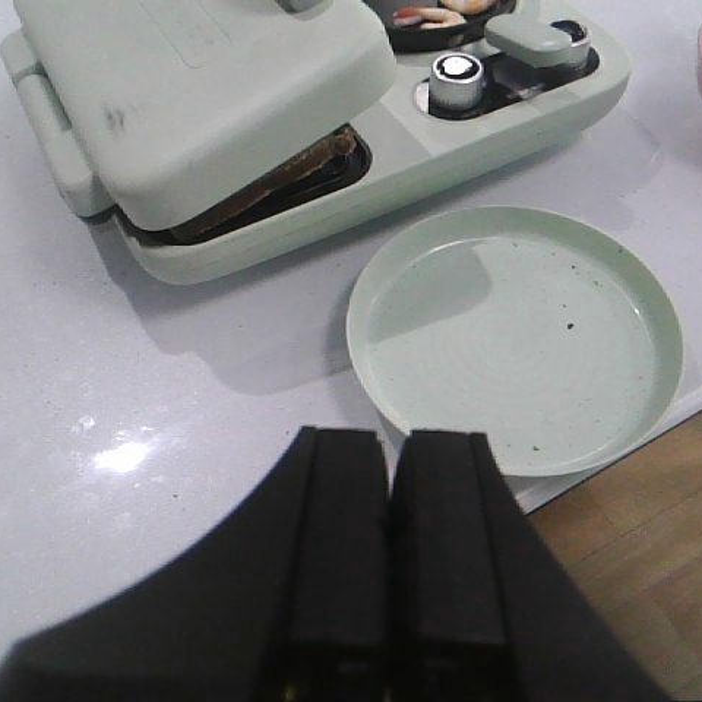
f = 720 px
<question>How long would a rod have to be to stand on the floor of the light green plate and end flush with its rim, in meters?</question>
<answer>0.015</answer>
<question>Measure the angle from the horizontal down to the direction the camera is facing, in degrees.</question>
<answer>55</answer>
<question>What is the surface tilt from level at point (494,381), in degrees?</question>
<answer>0</answer>
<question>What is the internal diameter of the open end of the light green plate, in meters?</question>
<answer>0.166</answer>
